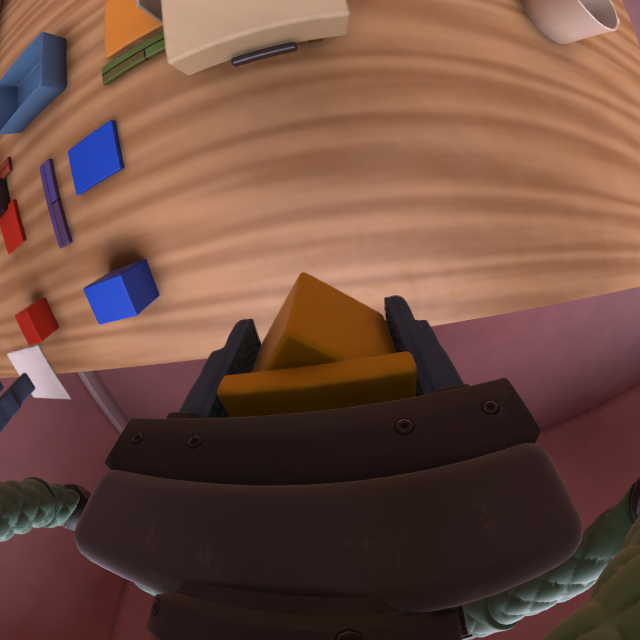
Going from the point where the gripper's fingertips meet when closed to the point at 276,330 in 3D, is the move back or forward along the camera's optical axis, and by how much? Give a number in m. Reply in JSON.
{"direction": "back", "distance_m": 0.039}

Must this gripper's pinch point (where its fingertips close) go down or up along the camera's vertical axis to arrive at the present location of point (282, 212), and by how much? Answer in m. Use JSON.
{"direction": "up", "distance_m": 0.109}

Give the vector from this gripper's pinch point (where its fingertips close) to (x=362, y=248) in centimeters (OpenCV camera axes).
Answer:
(4.4, -7.5, 12.8)

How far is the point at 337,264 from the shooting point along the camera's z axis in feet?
0.952

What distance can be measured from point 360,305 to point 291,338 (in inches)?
2.43

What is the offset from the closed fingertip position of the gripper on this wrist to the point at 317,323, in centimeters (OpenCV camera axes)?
(-0.1, -0.1, -5.2)

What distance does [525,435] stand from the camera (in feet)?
0.146

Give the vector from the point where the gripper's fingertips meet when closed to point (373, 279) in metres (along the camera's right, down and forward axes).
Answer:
(0.057, -0.045, 0.144)

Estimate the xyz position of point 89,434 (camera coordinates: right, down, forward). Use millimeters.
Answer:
(-1485, 737, 1286)

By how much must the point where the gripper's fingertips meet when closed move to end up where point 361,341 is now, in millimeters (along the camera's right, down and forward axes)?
(16, 6, -46)

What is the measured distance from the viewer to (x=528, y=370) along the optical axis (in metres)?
1.302

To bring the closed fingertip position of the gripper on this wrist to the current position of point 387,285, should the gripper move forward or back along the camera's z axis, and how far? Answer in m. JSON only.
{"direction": "forward", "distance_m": 0.147}

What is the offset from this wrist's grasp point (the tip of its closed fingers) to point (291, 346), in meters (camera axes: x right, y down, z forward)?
(-0.009, 0.006, -0.064)

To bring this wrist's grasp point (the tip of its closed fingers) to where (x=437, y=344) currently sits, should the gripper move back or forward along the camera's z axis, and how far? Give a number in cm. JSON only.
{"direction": "back", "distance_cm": 5.3}

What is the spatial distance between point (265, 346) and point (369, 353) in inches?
1.94

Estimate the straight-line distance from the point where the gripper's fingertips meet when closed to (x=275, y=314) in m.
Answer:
0.175

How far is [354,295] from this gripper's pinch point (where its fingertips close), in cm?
16.1

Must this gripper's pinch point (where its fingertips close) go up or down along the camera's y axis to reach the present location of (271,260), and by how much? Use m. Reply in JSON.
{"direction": "up", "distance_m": 0.064}

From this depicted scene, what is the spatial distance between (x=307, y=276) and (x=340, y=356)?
56mm

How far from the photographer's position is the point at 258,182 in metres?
0.250
